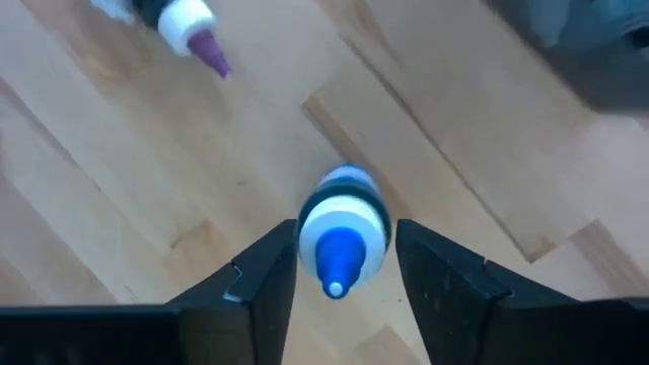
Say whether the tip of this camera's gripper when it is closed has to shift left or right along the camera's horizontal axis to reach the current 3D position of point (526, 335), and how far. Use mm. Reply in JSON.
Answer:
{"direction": "right", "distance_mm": 22}

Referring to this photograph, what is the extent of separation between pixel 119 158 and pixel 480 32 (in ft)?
0.74

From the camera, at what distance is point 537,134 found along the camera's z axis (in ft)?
0.59

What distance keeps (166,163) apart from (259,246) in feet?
0.49

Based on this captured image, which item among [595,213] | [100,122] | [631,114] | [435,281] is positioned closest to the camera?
[435,281]

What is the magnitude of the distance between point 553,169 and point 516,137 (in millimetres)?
27

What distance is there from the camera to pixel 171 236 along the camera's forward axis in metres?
0.21

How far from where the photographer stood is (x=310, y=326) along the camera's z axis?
210 millimetres

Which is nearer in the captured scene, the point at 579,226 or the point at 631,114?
the point at 631,114

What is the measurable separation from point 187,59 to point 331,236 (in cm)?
15.7

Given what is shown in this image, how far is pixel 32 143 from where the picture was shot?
21.2cm

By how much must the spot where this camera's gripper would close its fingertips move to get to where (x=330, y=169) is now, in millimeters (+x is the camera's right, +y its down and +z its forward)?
(-6, -26, 86)

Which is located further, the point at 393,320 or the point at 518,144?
the point at 393,320

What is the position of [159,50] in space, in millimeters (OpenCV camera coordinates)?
(-97, -78, 195)

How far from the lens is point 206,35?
167 millimetres

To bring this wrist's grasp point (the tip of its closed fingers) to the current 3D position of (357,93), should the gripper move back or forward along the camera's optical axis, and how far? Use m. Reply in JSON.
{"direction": "forward", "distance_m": 0.078}

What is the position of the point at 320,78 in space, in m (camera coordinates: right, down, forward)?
(-0.001, -0.059, 0.188)

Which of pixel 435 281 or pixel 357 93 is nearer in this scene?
pixel 435 281

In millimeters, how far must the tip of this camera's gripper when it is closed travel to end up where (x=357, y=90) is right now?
105

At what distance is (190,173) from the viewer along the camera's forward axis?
204 mm

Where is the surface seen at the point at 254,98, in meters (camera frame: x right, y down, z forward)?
(-0.040, -0.049, 0.193)

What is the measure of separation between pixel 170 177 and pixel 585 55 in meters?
0.23

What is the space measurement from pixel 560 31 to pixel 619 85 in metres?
0.04

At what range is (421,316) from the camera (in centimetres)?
9.2

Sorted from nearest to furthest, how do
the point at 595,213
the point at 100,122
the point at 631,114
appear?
the point at 631,114
the point at 595,213
the point at 100,122

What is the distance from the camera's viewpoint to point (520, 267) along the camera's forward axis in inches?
7.52

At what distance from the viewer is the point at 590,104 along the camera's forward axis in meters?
0.17
